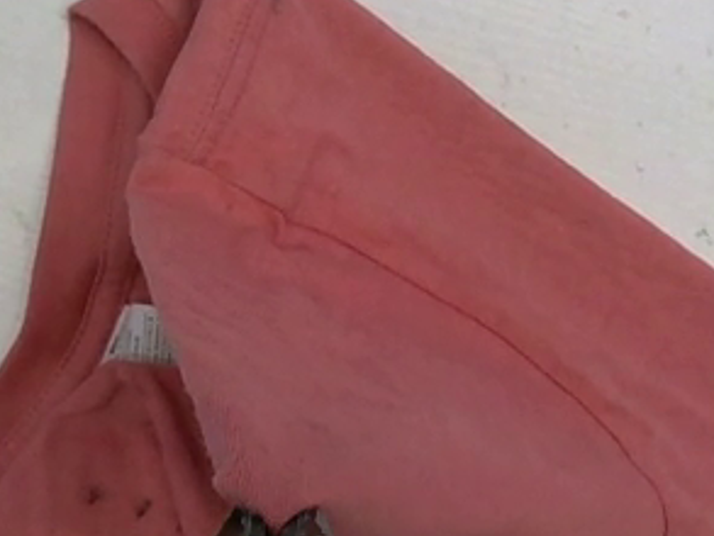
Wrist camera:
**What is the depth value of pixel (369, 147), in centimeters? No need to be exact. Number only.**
29

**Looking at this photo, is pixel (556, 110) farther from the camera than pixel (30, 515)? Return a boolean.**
True

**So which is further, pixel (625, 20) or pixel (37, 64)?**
pixel (625, 20)

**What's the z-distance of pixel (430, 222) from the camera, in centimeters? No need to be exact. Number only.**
29

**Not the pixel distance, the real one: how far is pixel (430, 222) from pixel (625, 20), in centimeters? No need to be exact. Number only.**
11

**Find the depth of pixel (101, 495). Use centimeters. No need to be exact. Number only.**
27

